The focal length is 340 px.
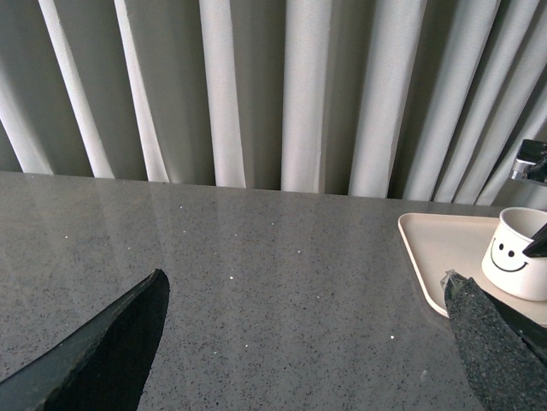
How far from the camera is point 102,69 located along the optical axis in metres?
0.596

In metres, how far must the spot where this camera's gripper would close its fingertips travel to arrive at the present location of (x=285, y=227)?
0.462

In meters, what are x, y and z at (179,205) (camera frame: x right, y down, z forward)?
(-0.168, -0.010, 0.617)

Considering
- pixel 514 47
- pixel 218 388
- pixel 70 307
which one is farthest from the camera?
pixel 514 47

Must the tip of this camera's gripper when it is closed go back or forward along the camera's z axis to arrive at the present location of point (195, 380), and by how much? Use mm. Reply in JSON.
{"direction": "forward", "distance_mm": 228}

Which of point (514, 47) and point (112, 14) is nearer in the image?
point (514, 47)

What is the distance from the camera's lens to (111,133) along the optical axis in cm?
65.8

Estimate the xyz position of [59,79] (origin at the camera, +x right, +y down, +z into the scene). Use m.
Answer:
(-0.408, -0.250, 0.644)

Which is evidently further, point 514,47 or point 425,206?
point 425,206

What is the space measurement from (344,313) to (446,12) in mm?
449

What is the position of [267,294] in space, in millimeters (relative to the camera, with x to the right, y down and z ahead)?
(-6, 106, 430)

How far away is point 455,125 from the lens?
0.550m

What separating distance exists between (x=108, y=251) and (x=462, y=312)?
0.507 m

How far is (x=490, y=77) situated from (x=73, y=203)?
72.0cm

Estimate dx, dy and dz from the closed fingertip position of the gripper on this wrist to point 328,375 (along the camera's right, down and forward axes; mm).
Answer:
(47, 143, 237)

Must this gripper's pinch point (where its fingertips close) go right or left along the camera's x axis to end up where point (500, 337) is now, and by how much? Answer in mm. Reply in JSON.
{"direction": "right", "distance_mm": 42}

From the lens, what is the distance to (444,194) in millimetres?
635

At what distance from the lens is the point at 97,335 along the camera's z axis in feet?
0.232

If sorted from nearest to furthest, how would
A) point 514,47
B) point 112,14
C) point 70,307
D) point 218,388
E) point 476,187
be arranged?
1. point 218,388
2. point 70,307
3. point 514,47
4. point 112,14
5. point 476,187

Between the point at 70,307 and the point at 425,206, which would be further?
the point at 425,206

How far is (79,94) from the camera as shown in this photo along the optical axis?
592 mm

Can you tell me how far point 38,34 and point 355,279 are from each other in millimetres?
678

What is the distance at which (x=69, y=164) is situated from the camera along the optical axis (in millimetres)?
741

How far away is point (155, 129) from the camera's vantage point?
608 millimetres

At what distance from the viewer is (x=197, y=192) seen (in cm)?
66.0

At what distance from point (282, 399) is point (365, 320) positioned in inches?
5.42

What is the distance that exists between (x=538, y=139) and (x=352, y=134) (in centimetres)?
29.6
